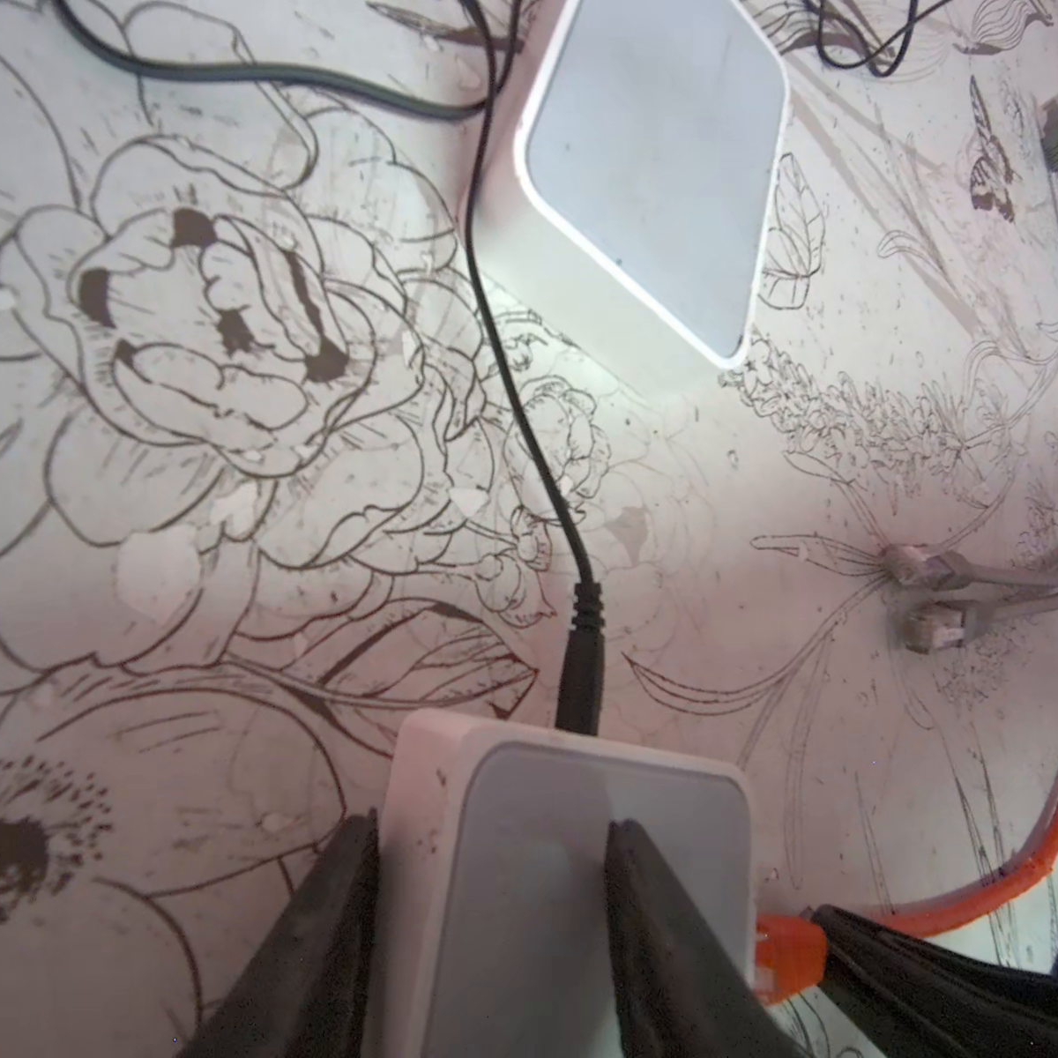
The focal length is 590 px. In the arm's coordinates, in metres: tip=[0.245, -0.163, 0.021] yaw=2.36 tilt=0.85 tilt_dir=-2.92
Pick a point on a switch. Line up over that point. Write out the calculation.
Switch: pixel (574, 878)
Going straight down, the gripper lands at: (485, 860)
Gap right in the image ≈ 0.008 m
Gap up in the image ≈ -0.001 m
Image right, in the arm's axes = (cos(yaw), sin(yaw)) = (cos(2.36), sin(2.36)) = (-0.710, 0.704)
Image up, in the arm's axes = (-sin(yaw), cos(yaw)) = (-0.704, -0.710)
Move = gap right × image right + gap up × image up = 0.008 × (-0.710, 0.704) + (-0.001) × (-0.704, -0.710) = (-0.005, 0.006) m
New position = tip + move = (0.245, -0.163) + (-0.005, 0.006) = (0.240, -0.157) m
Distance to move = √((-0.005)² + 0.006²) = 0.008 m
Lined up already (within 0.02 m)? 0.008 < 0.02, so yes
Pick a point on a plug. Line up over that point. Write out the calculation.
Plug: pixel (790, 951)
Going straight down, the gripper lands at: (485, 860)
Gap right in the image ≈ 0.074 m
Gap up in the image ≈ -0.028 m
Image right, in the arm's axes = (cos(yaw), sin(yaw)) = (cos(2.36), sin(2.36)) = (-0.710, 0.704)
Image up, in the arm's axes = (-sin(yaw), cos(yaw)) = (-0.704, -0.710)
Move = gap right × image right + gap up × image up = 0.074 × (-0.710, 0.704) + (-0.028) × (-0.704, -0.710) = (-0.033, 0.072) m
New position = tip + move = (0.245, -0.163) + (-0.033, 0.072) = (0.212, -0.091) m
Distance to move = √((-0.033)² + 0.072²) = 0.079 m
Lined up already (within 0.02 m)? 0.079 ≥ 0.02, so no
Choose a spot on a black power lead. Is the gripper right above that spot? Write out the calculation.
Black power lead: pixel (580, 678)
Going straight down, the gripper lands at: (485, 860)
Gap right in the image ≈ 0.023 m
Gap up in the image ≈ 0.025 m
Image right, in the arm's axes = (cos(yaw), sin(yaw)) = (cos(2.36), sin(2.36)) = (-0.710, 0.704)
Image up, in the arm's axes = (-sin(yaw), cos(yaw)) = (-0.704, -0.710)
Move = gap right × image right + gap up × image up = 0.023 × (-0.710, 0.704) + 0.025 × (-0.704, -0.710) = (-0.034, -0.002) m
New position = tip + move = (0.245, -0.163) + (-0.034, -0.002) = (0.211, -0.165) m
Distance to move = √((-0.034)² + (-0.002)²) = 0.034 m
Lined up (within 0.02 m)? 0.034 ≥ 0.02, so no
